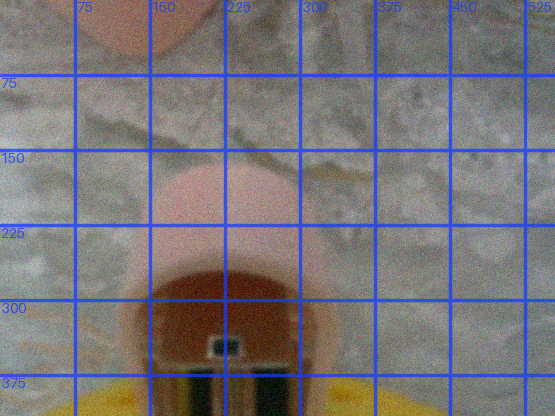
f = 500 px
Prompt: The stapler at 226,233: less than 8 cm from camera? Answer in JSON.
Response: {"answer": true}

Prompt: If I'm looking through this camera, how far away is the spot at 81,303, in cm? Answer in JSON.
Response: {"answer_cm": 12.6}

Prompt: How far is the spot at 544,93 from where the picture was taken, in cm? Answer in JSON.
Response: {"answer_cm": 14.7}

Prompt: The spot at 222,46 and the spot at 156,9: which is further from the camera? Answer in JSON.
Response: {"answer": "spot at 222,46"}

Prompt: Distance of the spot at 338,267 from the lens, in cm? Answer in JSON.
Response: {"answer_cm": 13.3}

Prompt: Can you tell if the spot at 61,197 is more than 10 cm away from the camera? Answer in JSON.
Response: {"answer": true}

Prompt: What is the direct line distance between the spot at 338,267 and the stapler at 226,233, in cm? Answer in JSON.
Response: {"answer_cm": 8.9}

